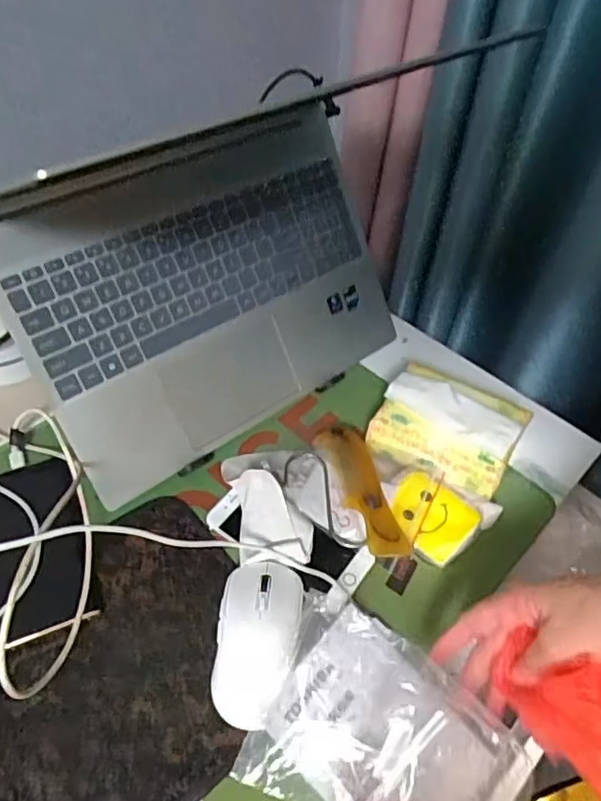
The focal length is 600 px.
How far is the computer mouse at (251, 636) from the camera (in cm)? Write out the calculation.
Endpoints: (271, 561), (238, 729)
True size ≈ 12.3 cm
Size in the image = √((271 - 238)² + (729 - 561)²) = 171 px
Depth = focal length · true size / size in the image = 600 · 12.3 / 171 = 43.2 cm
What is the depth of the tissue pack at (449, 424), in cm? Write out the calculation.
Endpoints: (383, 394), (512, 454)
True size ≈ 12.9 cm
Size in the image = √((512 - 383)² + (454 - 394)²) = 142 px
Depth = focal length · true size / size in the image = 600 · 12.9 / 142 = 54.5 cm
